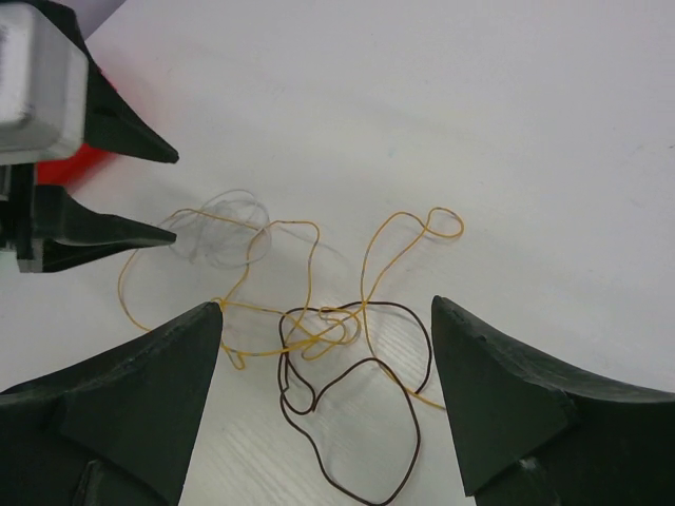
Question: distance from the surface at (x=272, y=330) to the surface at (x=299, y=410)?
A: 2.6 centimetres
B: 8.8 centimetres
C: 3.9 centimetres
D: 5.9 centimetres
Answer: D

Question: Which object has the greater depth, the surface at (x=281, y=161) or the surface at (x=272, y=330)?
A: the surface at (x=272, y=330)
B: the surface at (x=281, y=161)
Answer: B

Question: Which is more close to camera, the surface at (x=416, y=401) or the surface at (x=371, y=88)?
A: the surface at (x=416, y=401)
B: the surface at (x=371, y=88)
Answer: A

Question: In this picture, how far from the camera is the surface at (x=160, y=359)?
A: 10.0 centimetres
B: 18.6 centimetres
C: 34.7 centimetres
D: 64.8 centimetres
Answer: A

Question: How far is the surface at (x=261, y=298) located from the surface at (x=416, y=401)?
A: 6.9 centimetres
B: 13.2 centimetres
Answer: B

Question: In this picture, how far from the camera is the surface at (x=299, y=410)?
A: 15.2 centimetres
B: 26.7 centimetres
C: 8.6 centimetres
D: 4.9 centimetres
Answer: B

Question: What's the range from the camera to the surface at (x=261, y=298)?
A: 148.1 centimetres
B: 30.9 centimetres
C: 14.1 centimetres
D: 67.6 centimetres
Answer: B

Question: How far apart, point to point, are the surface at (x=281, y=161) and the surface at (x=371, y=88)?
A: 4.2 centimetres
B: 2.7 centimetres
C: 10.4 centimetres
D: 6.6 centimetres
Answer: C

